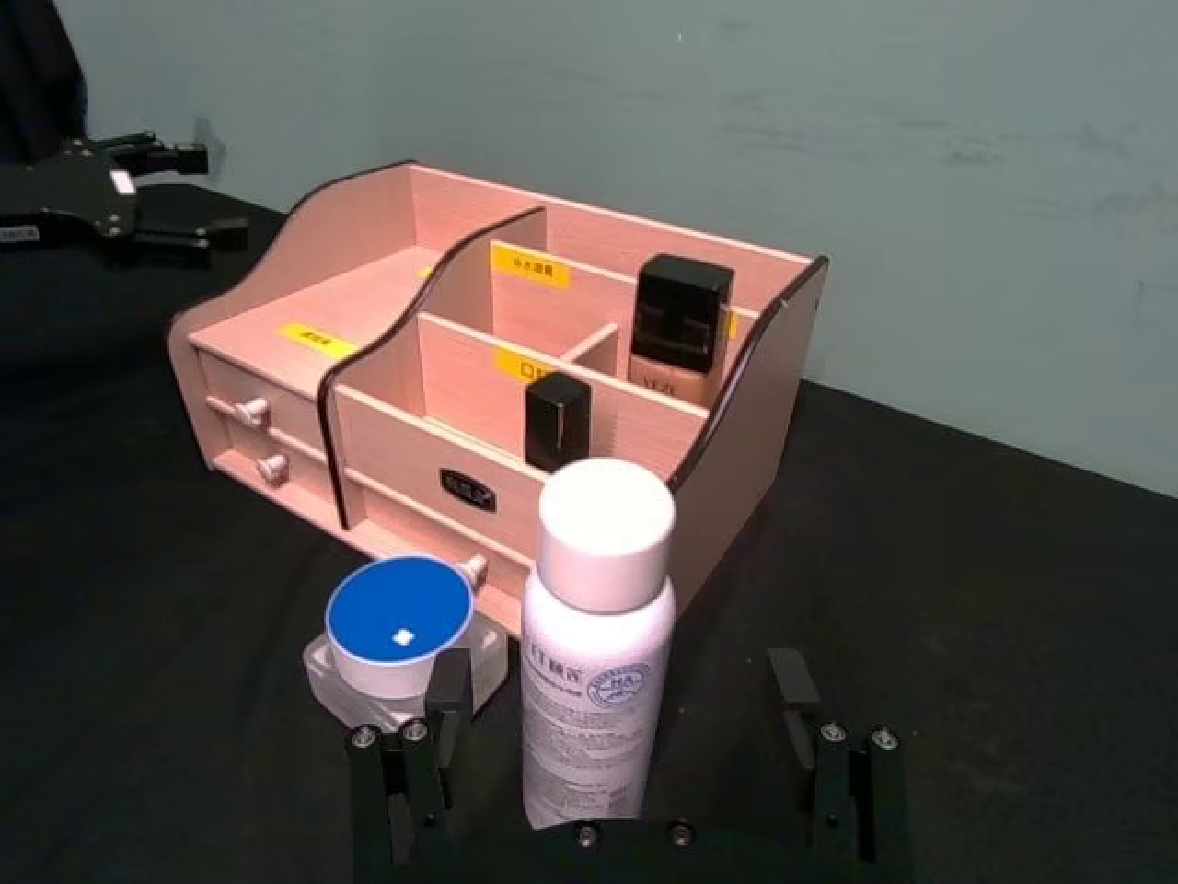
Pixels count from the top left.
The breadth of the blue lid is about 5.3 centimeters.
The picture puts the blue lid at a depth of 26.7 centimeters.
